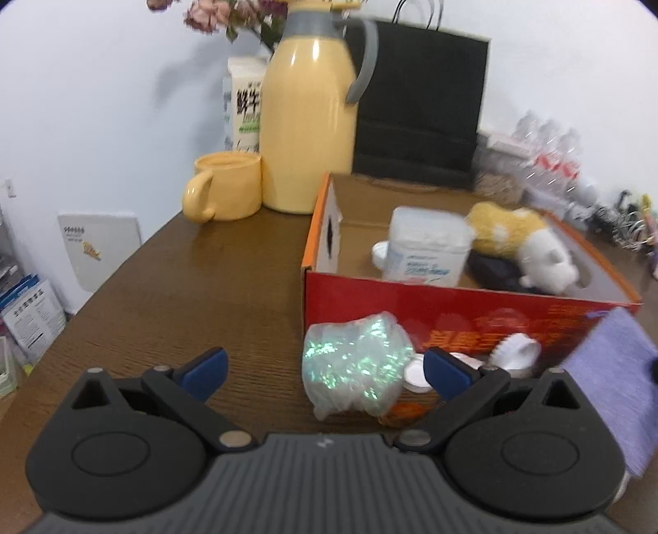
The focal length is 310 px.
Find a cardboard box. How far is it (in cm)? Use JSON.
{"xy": [467, 319], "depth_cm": 19.3}
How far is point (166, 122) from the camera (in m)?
0.609
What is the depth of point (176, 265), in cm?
30.6
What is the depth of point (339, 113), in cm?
36.3
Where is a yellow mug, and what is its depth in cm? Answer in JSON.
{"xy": [225, 189], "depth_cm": 37.7}
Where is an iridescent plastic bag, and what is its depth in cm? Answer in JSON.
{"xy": [353, 364], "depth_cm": 15.3}
